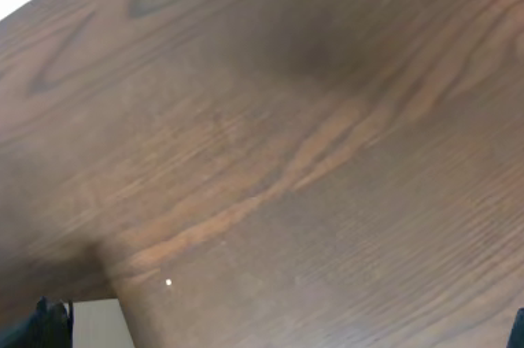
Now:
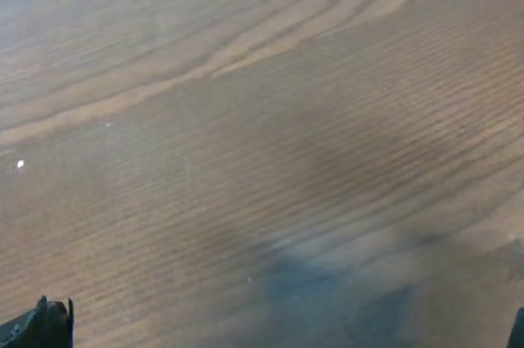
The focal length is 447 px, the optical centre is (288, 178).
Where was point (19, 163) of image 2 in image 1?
[168, 282]
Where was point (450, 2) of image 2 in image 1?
[472, 100]
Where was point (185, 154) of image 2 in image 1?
[292, 267]
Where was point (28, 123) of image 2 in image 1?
[157, 244]
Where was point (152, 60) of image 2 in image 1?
[236, 175]
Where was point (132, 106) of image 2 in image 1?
[236, 224]
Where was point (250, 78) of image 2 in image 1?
[322, 192]
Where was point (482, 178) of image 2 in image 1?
[503, 277]
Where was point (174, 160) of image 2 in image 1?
[286, 274]
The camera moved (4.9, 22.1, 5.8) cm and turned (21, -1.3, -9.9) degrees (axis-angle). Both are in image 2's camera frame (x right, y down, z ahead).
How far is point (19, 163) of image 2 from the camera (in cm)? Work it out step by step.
Match in image 1: (168, 282)
Lens distortion: small
Without the rotation = (168, 282) rotated by (-21, 1.3, 9.9) degrees = (126, 451)
Disparity in y = 451 − 163 = 288 px
Pixels from centre = 451 − 178 = 273 px
Depth = (focal length × move down − pixels from centre × move ahead) / disparity = (447 × 22.1 − 273 × 5.8) / 288 = (9878.7 − 1583.4) / 288 = 8295.3 / 288 = 28.8 cm
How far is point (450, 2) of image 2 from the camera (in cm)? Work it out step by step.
Match in image 1: (472, 100)
Lens distortion: small
Without the rotation = (472, 100) rotated by (-21, 1.3, 9.9) degrees = (484, 300)
Disparity in y = 300 − 2 = 298 px
Pixels from centre = 300 − 178 = 122 px
Depth = (focal length × move down − pixels from centre × move ahead) / disparity = (447 × 22.1 − 122 × 5.8) / 298 = (9878.7 − 707.6) / 298 = 9171.1 / 298 = 30.8 cm
